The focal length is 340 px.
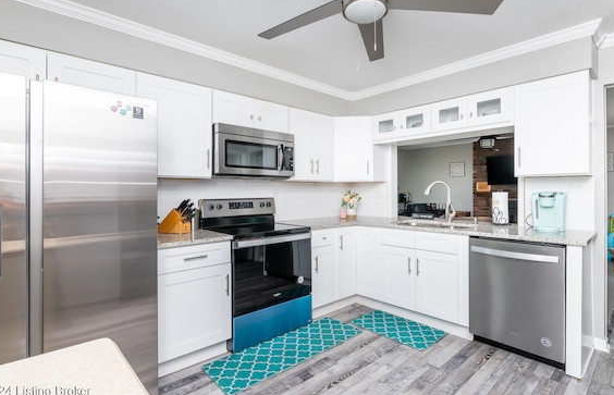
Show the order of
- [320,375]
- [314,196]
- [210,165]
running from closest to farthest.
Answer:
[320,375] → [210,165] → [314,196]

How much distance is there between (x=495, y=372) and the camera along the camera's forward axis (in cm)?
230

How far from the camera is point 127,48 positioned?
251cm

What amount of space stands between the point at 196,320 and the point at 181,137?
4.59 ft

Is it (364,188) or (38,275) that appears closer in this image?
(38,275)

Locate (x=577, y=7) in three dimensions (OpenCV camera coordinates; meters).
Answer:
(1.82, -1.28, 2.13)

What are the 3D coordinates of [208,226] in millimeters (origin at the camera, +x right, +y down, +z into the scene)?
(-869, 257, 3033)

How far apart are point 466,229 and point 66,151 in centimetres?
297

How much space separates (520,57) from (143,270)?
3300mm

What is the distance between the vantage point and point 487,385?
2153 mm

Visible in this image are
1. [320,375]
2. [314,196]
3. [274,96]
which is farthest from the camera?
[314,196]

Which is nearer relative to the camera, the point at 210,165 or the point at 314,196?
the point at 210,165

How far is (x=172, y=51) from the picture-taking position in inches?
108

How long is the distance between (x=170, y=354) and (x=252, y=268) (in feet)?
2.55

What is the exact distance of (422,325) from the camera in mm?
3084

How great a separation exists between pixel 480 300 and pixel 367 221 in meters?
1.42

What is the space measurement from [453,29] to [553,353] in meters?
2.45

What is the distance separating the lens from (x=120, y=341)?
6.36ft

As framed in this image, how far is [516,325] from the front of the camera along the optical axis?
96.5 inches

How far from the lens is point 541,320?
2.31 metres

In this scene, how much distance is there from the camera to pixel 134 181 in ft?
6.40

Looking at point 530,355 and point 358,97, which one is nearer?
point 530,355

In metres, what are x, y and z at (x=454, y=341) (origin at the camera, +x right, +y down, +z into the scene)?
(1.24, 1.20, 2.78)
